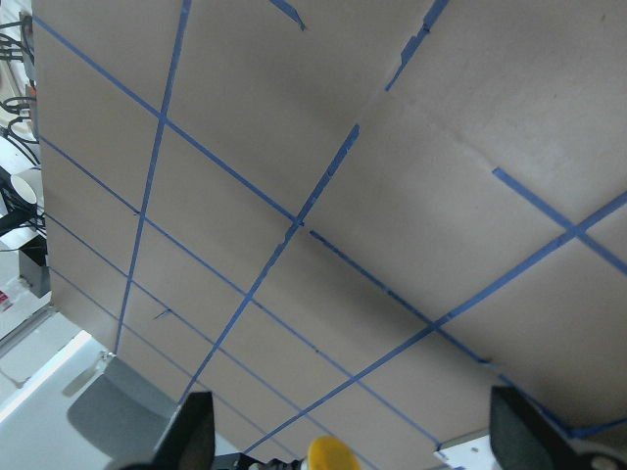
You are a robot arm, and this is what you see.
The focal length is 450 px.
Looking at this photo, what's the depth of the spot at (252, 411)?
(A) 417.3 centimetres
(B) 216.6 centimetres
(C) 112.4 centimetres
C
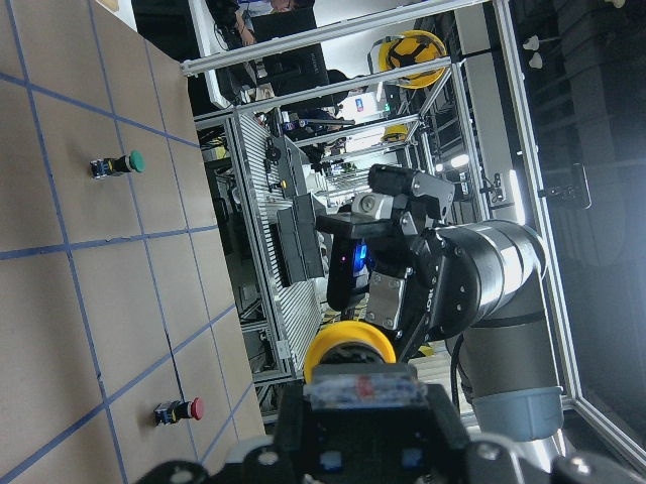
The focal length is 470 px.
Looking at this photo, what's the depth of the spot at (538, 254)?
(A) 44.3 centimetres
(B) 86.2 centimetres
A
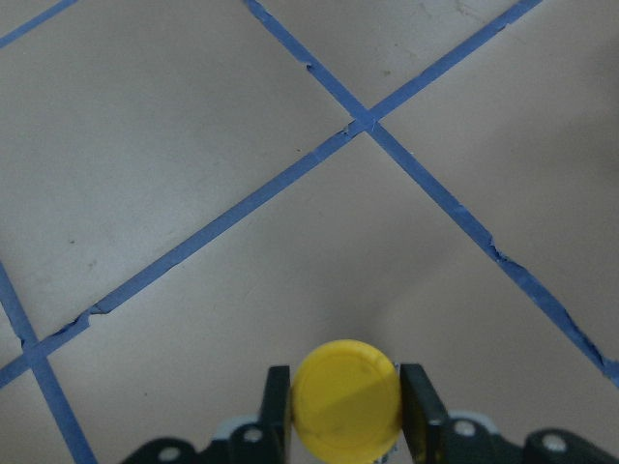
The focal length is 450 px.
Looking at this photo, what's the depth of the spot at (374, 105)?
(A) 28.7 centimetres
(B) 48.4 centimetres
A
